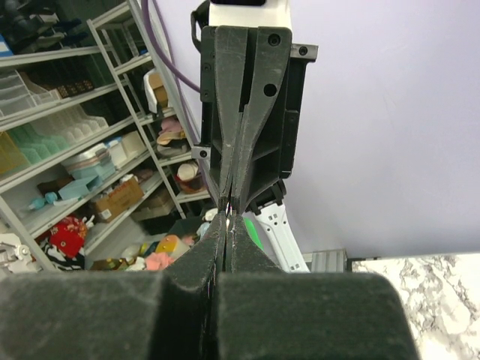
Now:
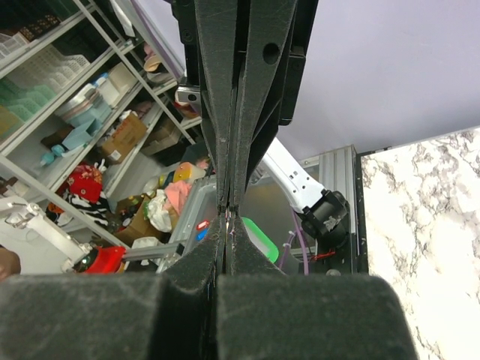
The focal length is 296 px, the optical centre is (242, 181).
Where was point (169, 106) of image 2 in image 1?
[169, 178]
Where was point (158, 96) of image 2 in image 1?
[162, 167]
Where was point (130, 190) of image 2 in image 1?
[109, 252]
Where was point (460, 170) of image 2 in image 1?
[445, 291]
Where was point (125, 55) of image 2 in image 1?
[142, 126]
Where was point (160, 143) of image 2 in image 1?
[151, 211]
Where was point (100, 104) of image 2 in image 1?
[107, 163]
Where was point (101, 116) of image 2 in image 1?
[104, 174]
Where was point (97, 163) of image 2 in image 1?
[85, 218]
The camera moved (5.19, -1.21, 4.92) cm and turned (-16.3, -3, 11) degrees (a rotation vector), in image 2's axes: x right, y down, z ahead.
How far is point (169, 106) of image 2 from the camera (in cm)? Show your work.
Match in image 1: (169, 178)
Lens distortion: small
With the camera's turn undone = (169, 178) rotated by (16.3, 3, -11) degrees = (175, 105)
Disparity in x = 175 - 169 = 6 px, too small to triangulate
Estimated depth ≈ 269.9 cm
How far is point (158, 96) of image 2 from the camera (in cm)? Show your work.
Match in image 1: (162, 167)
Lens distortion: small
With the camera's turn undone = (162, 167) rotated by (16.3, 3, -11) degrees = (165, 95)
Disparity in x = 165 - 158 = 7 px, too small to triangulate
Estimated depth ≈ 261.3 cm
